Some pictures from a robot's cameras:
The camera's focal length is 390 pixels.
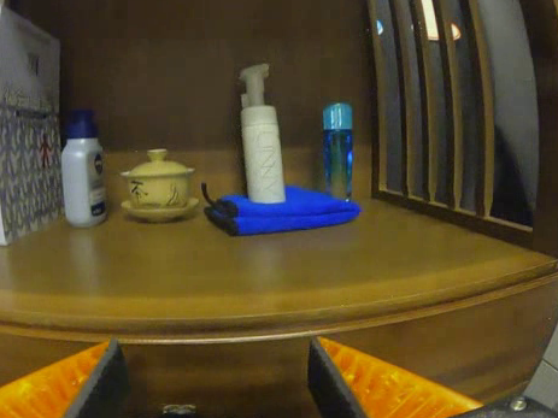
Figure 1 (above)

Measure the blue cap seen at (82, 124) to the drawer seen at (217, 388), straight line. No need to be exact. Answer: 379 mm
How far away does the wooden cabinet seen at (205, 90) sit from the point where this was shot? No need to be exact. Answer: 534 mm
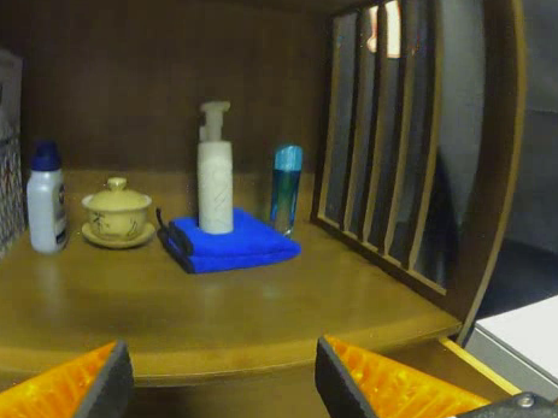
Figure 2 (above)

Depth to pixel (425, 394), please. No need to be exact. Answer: 103 mm
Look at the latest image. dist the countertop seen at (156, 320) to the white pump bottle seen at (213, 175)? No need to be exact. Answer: 230 mm
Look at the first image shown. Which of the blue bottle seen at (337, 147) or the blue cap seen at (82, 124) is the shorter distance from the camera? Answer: The blue cap
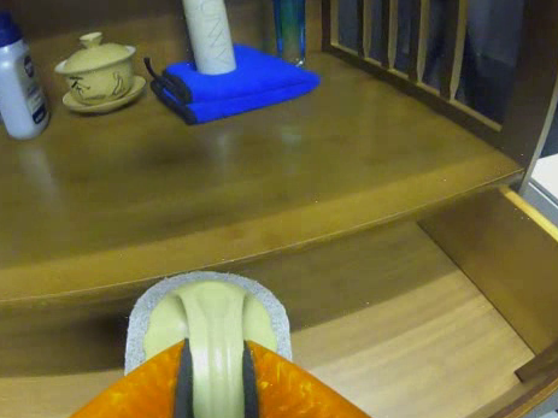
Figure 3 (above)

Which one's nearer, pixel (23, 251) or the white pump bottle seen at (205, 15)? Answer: Pixel (23, 251)
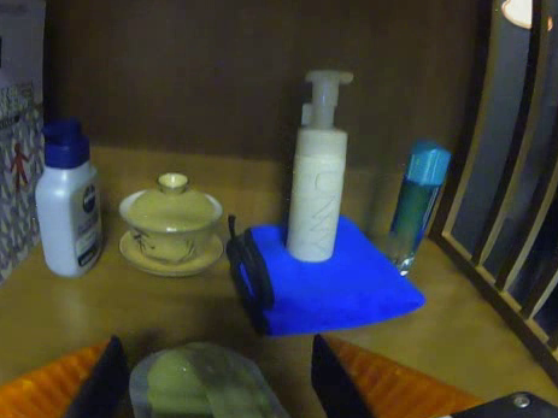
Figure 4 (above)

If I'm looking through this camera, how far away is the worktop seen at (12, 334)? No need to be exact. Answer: 211 mm
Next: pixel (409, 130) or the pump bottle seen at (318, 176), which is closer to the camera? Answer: The pump bottle seen at (318, 176)
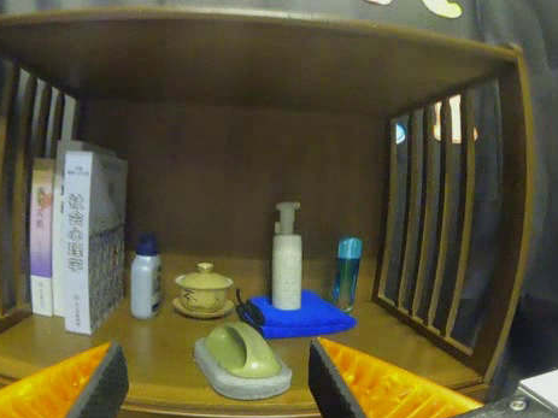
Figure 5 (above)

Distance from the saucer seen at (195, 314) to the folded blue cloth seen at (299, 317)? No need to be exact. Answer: 143 mm
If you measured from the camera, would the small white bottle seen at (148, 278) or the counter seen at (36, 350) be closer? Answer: The counter
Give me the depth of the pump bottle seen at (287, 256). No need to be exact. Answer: 580 mm
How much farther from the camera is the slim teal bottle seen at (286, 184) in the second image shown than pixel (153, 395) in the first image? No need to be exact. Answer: 340 mm
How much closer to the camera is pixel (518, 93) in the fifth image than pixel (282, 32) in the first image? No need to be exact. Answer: 194 mm
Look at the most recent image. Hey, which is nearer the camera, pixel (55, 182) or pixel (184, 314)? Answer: Pixel (55, 182)
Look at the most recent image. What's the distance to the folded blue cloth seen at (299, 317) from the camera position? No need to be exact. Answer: 530 mm
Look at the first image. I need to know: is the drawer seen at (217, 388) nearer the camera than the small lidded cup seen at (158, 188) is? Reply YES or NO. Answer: YES
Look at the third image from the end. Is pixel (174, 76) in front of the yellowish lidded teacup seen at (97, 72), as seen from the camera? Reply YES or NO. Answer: NO
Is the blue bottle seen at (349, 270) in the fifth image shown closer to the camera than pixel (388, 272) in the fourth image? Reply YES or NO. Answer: NO
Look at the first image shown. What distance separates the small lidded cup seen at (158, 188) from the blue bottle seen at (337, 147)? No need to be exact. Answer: 238 mm
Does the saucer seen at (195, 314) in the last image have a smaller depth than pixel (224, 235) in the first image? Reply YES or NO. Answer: NO
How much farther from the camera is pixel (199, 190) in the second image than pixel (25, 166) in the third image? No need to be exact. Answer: 209 mm
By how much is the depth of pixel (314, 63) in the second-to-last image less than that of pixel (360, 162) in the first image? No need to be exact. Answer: 243 mm
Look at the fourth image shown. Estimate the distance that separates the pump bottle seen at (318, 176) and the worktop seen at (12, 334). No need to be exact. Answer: 269 mm
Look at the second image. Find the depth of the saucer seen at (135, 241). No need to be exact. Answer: 427 mm
